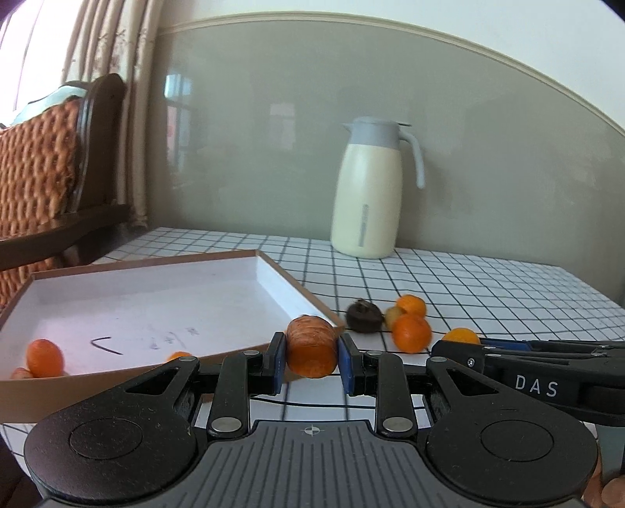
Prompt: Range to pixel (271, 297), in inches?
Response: It's roughly 14.6 in from the lens.

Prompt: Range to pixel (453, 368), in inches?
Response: It's roughly 3.3 in from the lens.

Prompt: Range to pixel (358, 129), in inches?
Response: It's roughly 19.6 in from the lens.

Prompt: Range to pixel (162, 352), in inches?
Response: It's roughly 9.4 in from the lens.

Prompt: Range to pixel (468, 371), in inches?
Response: It's roughly 3.2 in from the lens.

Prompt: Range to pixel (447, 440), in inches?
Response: It's roughly 2.0 in from the lens.

